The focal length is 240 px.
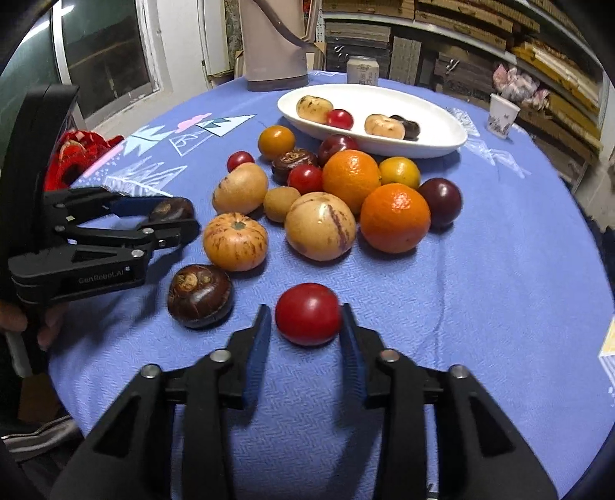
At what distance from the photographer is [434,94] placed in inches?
18.46

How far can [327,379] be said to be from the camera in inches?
4.15

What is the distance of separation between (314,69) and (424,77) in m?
0.80

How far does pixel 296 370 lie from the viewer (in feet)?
0.36

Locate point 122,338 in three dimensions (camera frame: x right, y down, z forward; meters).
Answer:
(-0.122, 0.057, 0.116)

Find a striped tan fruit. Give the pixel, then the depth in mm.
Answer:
[235,241], 128 mm

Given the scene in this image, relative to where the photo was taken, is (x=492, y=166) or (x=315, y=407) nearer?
(x=315, y=407)

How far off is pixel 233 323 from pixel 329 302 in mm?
59

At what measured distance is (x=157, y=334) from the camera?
0.12 metres

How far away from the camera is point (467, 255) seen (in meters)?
0.15

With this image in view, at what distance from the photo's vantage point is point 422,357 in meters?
0.11

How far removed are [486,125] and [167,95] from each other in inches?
61.41

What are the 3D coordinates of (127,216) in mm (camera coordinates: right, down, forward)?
(-152, -32, 161)

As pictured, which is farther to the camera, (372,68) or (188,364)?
(372,68)

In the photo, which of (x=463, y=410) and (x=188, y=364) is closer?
(x=463, y=410)

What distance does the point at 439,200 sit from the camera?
0.484 ft

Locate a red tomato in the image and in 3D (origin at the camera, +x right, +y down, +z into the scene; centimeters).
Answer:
(308, 314), at (0.2, 2.7, 10.2)

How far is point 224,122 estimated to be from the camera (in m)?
0.33

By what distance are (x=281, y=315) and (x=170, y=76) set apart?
159.9 cm
